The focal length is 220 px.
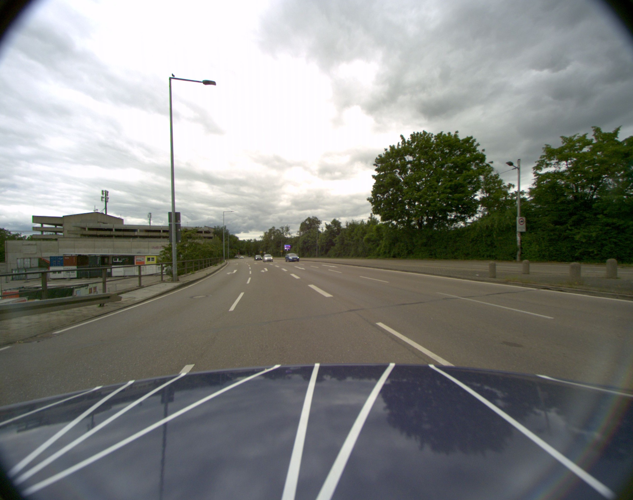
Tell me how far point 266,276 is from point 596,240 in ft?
72.2

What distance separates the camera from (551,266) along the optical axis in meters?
15.6

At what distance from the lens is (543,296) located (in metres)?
6.95

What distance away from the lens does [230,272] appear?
20.7 meters

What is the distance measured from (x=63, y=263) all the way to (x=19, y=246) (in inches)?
1514

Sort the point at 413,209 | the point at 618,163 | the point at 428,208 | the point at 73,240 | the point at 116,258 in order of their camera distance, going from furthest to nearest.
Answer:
the point at 73,240, the point at 116,258, the point at 413,209, the point at 428,208, the point at 618,163

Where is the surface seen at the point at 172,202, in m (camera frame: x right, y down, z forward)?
(-7.84, -2.69, 11.99)

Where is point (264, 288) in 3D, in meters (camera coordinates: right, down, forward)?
(-2.59, 1.73, 10.84)

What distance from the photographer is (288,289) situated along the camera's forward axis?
33.3 ft

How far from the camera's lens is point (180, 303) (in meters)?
8.03

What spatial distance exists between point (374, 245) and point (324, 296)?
100 feet

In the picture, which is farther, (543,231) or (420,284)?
(543,231)

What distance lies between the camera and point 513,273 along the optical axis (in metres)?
13.1

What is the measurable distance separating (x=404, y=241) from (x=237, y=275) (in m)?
23.5

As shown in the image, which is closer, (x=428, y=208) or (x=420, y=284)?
(x=420, y=284)

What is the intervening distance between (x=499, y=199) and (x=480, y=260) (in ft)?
19.7

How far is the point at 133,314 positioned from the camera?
662cm

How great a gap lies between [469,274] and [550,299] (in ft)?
19.6

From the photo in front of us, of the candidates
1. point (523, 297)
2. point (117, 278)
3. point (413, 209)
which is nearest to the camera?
point (523, 297)

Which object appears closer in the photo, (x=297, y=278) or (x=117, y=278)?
(x=297, y=278)

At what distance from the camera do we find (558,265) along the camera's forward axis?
15.3 m

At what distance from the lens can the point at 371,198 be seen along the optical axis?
2902 cm

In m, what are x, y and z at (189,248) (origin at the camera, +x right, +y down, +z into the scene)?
(-16.53, -0.50, 28.67)
